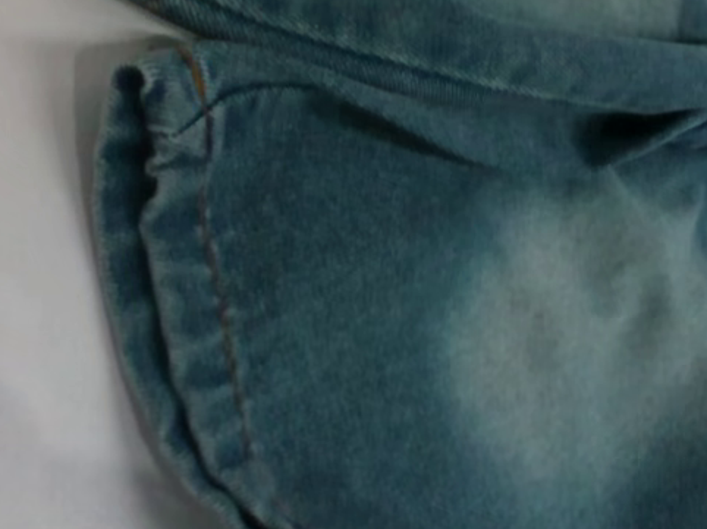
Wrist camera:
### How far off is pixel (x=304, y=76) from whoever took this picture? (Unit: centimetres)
About 19.6 centimetres.

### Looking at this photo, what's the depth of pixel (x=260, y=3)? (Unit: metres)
I'd estimate 0.192 metres.

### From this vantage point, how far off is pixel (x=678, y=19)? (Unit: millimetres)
About 362 millimetres from the camera.

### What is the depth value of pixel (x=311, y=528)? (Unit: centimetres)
19.8 centimetres.

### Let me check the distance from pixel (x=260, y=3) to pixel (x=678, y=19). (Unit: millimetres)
Somewhere around 227 millimetres.

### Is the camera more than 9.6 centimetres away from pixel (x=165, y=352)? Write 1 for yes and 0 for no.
1

